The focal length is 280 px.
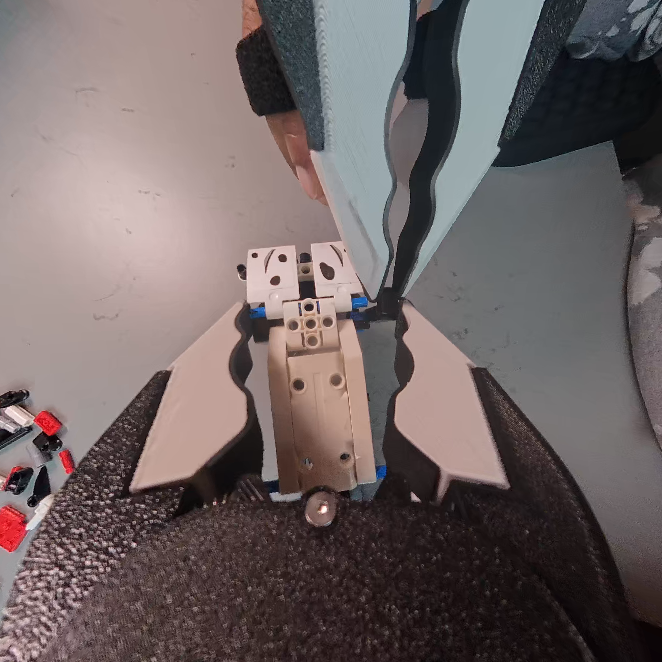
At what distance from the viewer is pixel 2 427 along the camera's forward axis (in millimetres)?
187

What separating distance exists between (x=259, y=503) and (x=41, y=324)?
249 millimetres

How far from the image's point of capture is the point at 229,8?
0.24 m

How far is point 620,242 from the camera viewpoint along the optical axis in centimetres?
22.2

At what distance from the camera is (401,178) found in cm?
14.6

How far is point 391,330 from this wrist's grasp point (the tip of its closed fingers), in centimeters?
7.4

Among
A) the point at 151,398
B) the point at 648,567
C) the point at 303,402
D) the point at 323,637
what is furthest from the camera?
the point at 648,567

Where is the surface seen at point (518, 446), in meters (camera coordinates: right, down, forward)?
(0.046, 0.028, 0.068)

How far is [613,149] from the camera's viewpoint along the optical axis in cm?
23.3

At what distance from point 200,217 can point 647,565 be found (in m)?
0.40

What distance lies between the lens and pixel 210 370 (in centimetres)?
8.9

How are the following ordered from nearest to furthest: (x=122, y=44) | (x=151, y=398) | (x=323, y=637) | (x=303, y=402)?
(x=323, y=637)
(x=151, y=398)
(x=303, y=402)
(x=122, y=44)

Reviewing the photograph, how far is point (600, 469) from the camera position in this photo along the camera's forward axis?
0.20 metres

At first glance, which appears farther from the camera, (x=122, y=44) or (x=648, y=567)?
(x=122, y=44)

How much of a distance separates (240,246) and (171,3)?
0.754 ft

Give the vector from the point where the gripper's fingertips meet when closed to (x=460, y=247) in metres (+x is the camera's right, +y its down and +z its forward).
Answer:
(0.102, -0.052, 0.066)

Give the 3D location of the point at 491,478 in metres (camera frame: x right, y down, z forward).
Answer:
(0.035, 0.032, 0.061)

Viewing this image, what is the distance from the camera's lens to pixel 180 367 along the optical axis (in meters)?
0.09

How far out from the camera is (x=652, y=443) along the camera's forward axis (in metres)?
0.20

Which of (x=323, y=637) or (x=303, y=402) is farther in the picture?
(x=303, y=402)

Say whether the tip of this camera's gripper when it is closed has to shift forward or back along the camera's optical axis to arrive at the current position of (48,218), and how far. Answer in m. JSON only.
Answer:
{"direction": "forward", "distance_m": 0.060}

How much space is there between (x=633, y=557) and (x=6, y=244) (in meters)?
0.50

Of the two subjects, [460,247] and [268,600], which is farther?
[460,247]

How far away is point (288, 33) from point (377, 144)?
3.4cm

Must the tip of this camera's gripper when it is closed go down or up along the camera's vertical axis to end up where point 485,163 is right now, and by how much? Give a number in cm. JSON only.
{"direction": "up", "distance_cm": 4.3}

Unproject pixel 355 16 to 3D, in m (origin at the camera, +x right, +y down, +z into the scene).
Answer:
(0.006, -0.077, 0.068)

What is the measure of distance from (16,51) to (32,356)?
25.6cm
